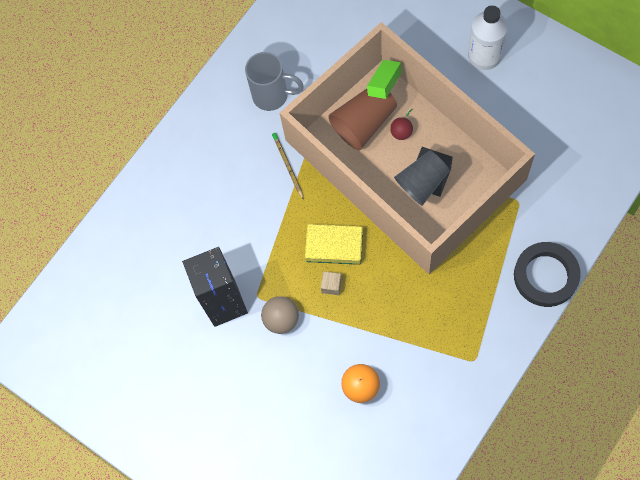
Find the real distance, not the image one, between the mug @ [265, 73] and pixel [430, 215]. Answer in meters. Leave out the unit.
=> 0.4
Please tell me the depth of the ball @ [401, 128] as seen from the camera. Answer in meters. Leave out the unit.
=> 2.0
Tell me: the box @ [215, 286] or pixel [483, 458], which is nearer the camera?
=> box @ [215, 286]
Which one is closer to the lens, pixel [32, 276] or the mug @ [265, 73], in this image?
=> mug @ [265, 73]
Estimate the camera's range to the sponge @ [334, 244]. Answer in meters. Leave out the unit.
=> 1.9
please estimate depth for pixel [84, 419]
Answer in meters. Leave out the unit.
=> 1.9
In terms of distance to the camera, which is greater: pixel [243, 465] or pixel [197, 46]?
=> pixel [197, 46]
What distance separates pixel [542, 310] from the camera? Answer in meters. Leave out the unit.
=> 1.9
